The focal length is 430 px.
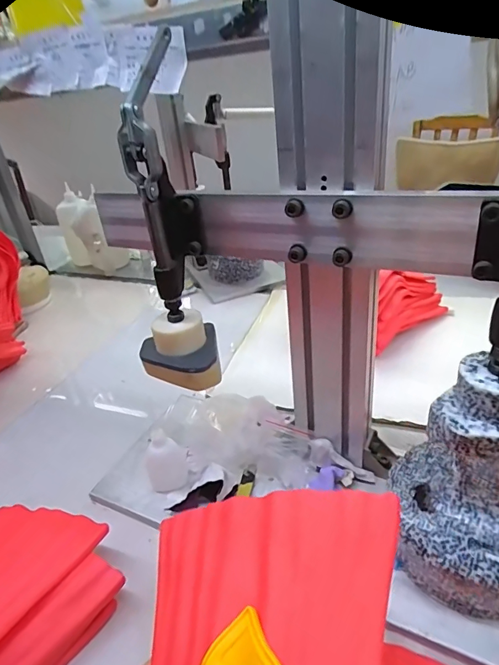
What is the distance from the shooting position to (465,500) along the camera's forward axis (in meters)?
0.356

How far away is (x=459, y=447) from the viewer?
0.313 meters

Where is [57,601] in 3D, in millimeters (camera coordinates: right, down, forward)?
(-169, 237, 378)

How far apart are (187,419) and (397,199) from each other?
385 millimetres

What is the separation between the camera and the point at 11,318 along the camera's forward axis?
0.898 meters

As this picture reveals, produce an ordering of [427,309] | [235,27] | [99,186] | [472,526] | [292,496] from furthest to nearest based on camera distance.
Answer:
[99,186] → [427,309] → [235,27] → [472,526] → [292,496]

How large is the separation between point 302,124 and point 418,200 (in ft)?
0.350

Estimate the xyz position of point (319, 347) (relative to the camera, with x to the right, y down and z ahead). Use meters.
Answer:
(0.071, 0.015, 0.436)

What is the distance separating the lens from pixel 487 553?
1.084 ft

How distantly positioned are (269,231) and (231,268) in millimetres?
550

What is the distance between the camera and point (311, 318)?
422 millimetres

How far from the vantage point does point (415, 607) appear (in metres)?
0.369

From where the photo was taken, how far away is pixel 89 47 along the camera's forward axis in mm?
473

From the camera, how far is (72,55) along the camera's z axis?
0.487 metres

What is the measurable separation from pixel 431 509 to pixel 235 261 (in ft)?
2.393

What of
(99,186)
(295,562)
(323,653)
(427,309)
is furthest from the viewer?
(99,186)

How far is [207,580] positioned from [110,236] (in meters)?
0.359

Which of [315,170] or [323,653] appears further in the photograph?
[315,170]

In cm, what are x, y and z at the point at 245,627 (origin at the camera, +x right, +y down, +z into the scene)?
(-0.2, 17.7, 25.7)

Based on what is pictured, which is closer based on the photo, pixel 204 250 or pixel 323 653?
pixel 323 653

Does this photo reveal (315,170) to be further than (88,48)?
No

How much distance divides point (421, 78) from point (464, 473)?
1.147 ft

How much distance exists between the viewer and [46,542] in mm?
416
